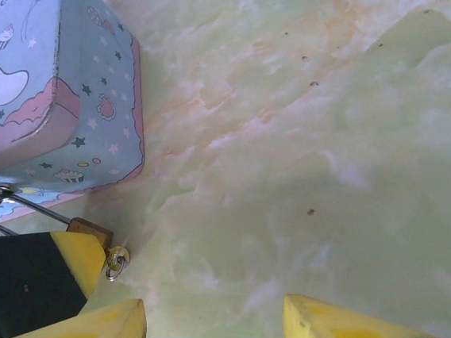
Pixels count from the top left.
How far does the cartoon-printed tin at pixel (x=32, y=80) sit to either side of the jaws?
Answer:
left 3.6 inches
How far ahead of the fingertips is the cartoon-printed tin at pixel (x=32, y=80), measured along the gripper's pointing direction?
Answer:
3.7 inches
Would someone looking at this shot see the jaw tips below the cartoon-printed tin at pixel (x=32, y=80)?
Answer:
yes
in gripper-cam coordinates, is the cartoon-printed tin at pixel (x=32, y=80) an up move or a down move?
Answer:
up
